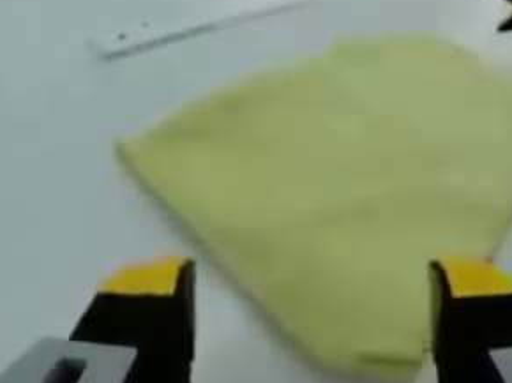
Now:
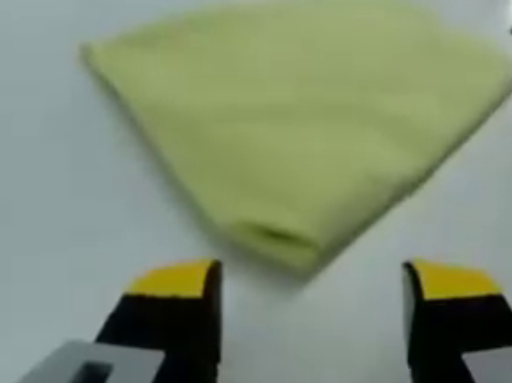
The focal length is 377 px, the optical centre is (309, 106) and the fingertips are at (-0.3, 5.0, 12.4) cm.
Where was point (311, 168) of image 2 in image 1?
[389, 272]
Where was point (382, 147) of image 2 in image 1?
[448, 231]
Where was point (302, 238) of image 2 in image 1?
[404, 359]
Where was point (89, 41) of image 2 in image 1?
[123, 140]
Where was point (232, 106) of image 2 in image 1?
[294, 213]
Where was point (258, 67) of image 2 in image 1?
[309, 156]
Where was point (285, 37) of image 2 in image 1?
[327, 111]
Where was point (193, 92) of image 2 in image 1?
[250, 200]
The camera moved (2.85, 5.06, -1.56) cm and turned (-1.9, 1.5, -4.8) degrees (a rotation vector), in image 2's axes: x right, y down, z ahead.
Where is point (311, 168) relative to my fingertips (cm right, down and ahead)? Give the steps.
Match in image 1: (389, 272)
Lens distortion: too large to triangulate
Estimated depth ≈ 20.0 cm
Right of the camera = (x - centre x) * depth / focal length = (311 - 309) * 20.0 / 377 = 0.1 cm
Down from the camera = (y - centre y) * depth / focal length = (168 - 106) * 20.0 / 377 = 3.3 cm
From the fingertips = (right, down, depth) - fingertips = (0.1, 3.3, 20.0) - (-0.3, 5.0, 12.4) = (0.4, -1.7, 7.6) cm
Would closing now pinch that exact spot? no
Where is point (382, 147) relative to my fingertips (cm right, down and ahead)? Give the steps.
Match in image 1: (448, 231)
Lens distortion: too large to triangulate
Estimated depth ≈ 22.7 cm
Right of the camera = (x - centre x) * depth / focal length = (382 - 309) * 22.7 / 377 = 4.4 cm
Down from the camera = (y - centre y) * depth / focal length = (147 - 106) * 22.7 / 377 = 2.5 cm
From the fingertips = (right, down, depth) - fingertips = (4.4, 2.5, 22.7) - (-0.3, 5.0, 12.4) = (4.7, -2.5, 10.3) cm
Would closing now pinch that exact spot? no
